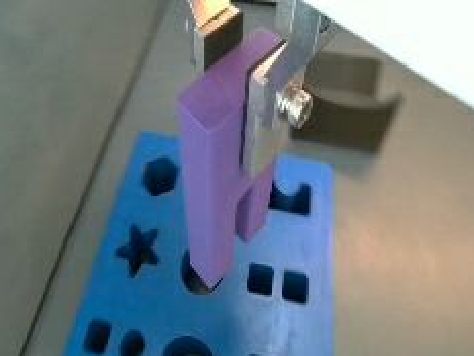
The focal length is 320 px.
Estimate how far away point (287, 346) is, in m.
0.276
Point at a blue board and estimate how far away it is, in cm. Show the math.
Location: (264, 336)
Opposite edges: (91, 277), (332, 318)
Span in pixels = sqrt((332 - 91)^2 + (318 - 277)^2) = 244 px
Physical span ≈ 22.7 cm
Distance = focal length * physical span / span in pixels = 320 * 22.7 / 244 = 29.8 cm
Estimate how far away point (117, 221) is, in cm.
33.3
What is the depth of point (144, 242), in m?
0.339
